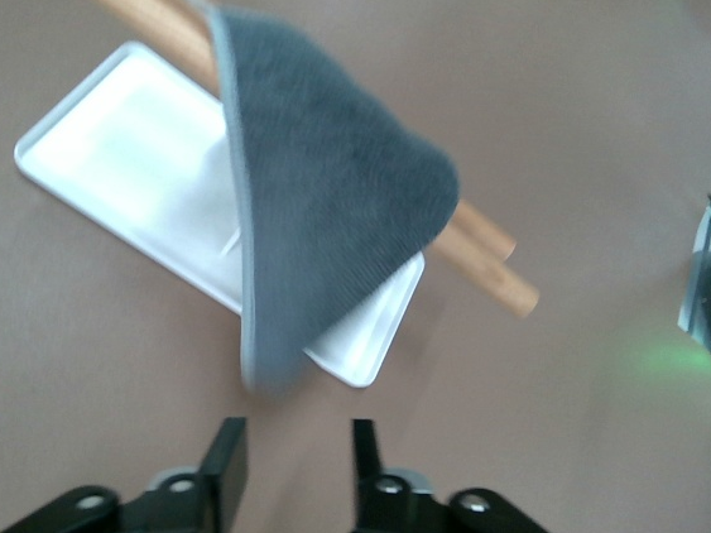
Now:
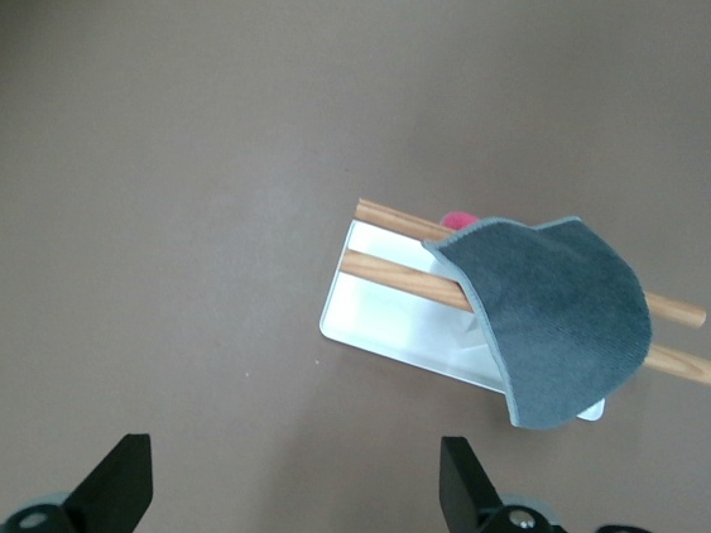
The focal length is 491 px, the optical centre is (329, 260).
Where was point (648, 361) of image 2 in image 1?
[442, 246]
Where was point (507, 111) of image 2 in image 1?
[358, 32]
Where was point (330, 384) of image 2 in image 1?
[1, 239]
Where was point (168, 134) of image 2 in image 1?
out of view
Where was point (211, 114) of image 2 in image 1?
out of view
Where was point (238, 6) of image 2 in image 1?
out of view
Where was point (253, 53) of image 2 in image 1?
out of view
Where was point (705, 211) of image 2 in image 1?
[524, 208]
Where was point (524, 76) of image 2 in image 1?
[386, 11]
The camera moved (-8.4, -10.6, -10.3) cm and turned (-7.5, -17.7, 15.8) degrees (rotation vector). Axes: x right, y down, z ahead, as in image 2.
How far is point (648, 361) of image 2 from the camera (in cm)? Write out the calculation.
Same point in image 1: (442, 246)
Lens distortion: small
Corrected for the turn = (442, 246) rotated by (7.5, 17.7, -15.8) degrees = (602, 117)
Shift in y = 117 - 361 = -244 px
Pixels from centre = 117 - 260 = -143 px
Depth = (focal length * move down - pixels from centre * move ahead) / shift = (491 * (-10.6) - (-143) * (-10.3)) / (-244) = (-5204.6 - 1472.9) / (-244) = -6677.5 / (-244) = 27.4 cm
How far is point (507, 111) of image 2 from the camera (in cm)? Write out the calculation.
Same point in image 1: (358, 32)
Lens distortion: small
Corrected for the turn = (358, 32) rotated by (7.5, 17.7, -15.8) degrees = (441, -87)
Shift in y = -87 - 111 = -198 px
Pixels from centre = -87 - 260 = -347 px
Depth = (focal length * move down - pixels from centre * move ahead) / shift = (491 * (-10.6) - (-347) * (-10.3)) / (-198) = (-5204.6 - 3574.1) / (-198) = -8778.7 / (-198) = 44.3 cm
